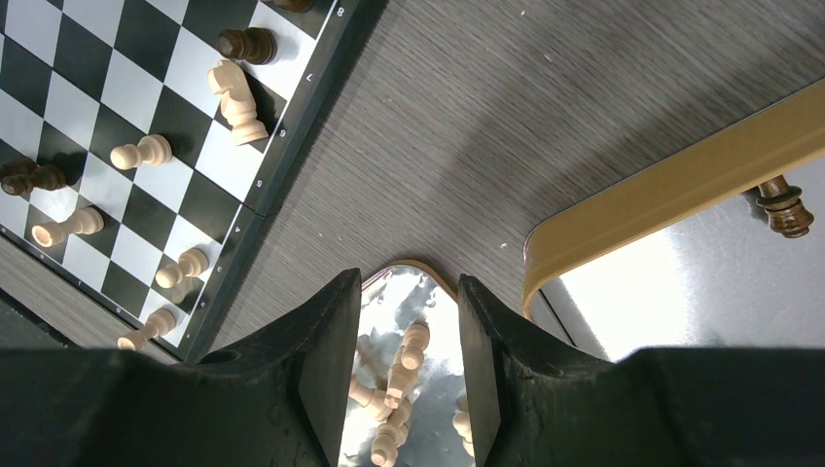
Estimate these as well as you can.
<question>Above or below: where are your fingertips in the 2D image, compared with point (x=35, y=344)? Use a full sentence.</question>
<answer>In the 2D image, the fingertips are above point (x=35, y=344).</answer>
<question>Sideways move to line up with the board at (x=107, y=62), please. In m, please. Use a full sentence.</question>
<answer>Measured left/right from the fingertips, the board at (x=107, y=62) sits 0.159 metres to the left.</answer>
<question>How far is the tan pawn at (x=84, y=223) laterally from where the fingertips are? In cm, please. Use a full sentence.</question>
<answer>Compared with the fingertips, the tan pawn at (x=84, y=223) sits off to the side by 19.6 centimetres to the left.</answer>
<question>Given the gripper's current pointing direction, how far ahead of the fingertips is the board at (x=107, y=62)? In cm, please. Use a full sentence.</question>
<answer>Looking down the gripper's axis, the fingertips are behind the board at (x=107, y=62) by 12.6 centimetres.</answer>
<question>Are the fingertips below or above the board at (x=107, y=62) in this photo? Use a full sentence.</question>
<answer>In the photo, the fingertips are below the board at (x=107, y=62).</answer>
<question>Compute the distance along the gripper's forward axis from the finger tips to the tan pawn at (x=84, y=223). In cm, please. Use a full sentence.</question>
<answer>Along where the gripper points, the separation between its tips and the tan pawn at (x=84, y=223) is 8.2 centimetres.</answer>
